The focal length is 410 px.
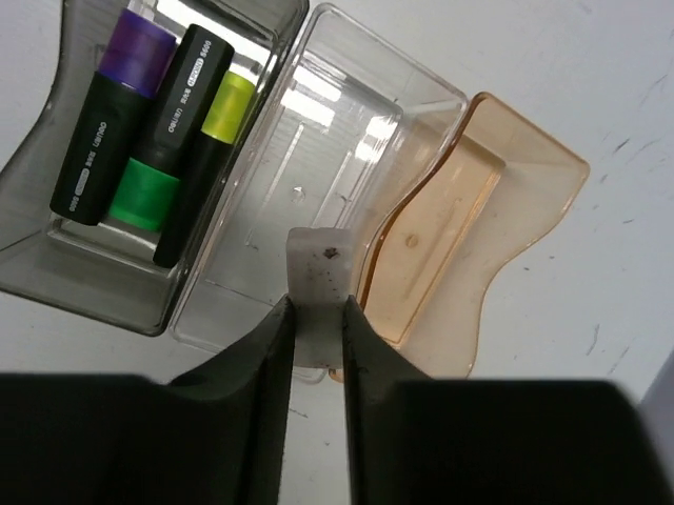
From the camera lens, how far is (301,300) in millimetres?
139

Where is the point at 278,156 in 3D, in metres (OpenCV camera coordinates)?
(-0.034, -0.059, 0.236)

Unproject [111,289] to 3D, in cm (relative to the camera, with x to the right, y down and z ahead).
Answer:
(-11.1, 1.5, 20.2)

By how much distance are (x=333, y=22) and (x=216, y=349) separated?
0.205m

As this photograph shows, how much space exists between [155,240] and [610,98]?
0.309 metres

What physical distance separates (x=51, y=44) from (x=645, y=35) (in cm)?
35.3

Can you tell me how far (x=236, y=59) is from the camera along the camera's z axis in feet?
0.706

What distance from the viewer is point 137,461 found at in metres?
0.035

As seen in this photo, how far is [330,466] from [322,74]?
0.274 metres

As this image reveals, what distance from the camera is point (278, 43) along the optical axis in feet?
0.716

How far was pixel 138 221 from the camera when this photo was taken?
0.694 ft

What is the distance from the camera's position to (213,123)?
200mm

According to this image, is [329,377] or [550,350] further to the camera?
[550,350]

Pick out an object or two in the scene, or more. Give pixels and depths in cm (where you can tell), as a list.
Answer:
- dark grey bin (47, 264): 19.4 cm
- small pale eraser (318, 276): 13.5 cm
- clear bin (363, 126)
- tan-orange bin (495, 179): 27.4 cm

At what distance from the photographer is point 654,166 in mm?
304

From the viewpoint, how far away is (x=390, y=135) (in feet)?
0.816

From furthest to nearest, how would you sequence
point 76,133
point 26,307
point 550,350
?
1. point 550,350
2. point 26,307
3. point 76,133

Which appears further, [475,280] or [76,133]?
[475,280]
